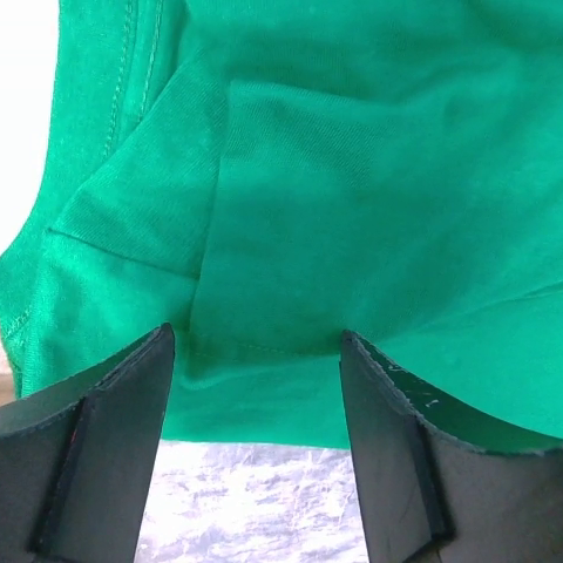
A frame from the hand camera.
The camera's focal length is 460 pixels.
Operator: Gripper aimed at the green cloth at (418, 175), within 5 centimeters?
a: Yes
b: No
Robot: b
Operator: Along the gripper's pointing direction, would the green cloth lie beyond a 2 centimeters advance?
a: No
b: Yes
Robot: b
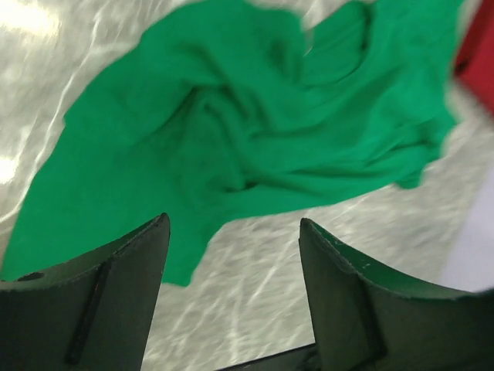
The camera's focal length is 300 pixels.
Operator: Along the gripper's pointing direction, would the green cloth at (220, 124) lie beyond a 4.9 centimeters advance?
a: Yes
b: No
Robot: a
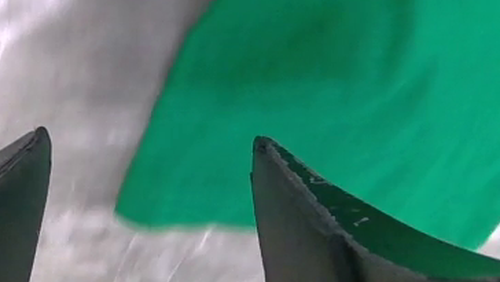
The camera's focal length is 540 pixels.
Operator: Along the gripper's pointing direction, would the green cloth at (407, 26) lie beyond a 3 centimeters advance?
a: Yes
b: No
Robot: a
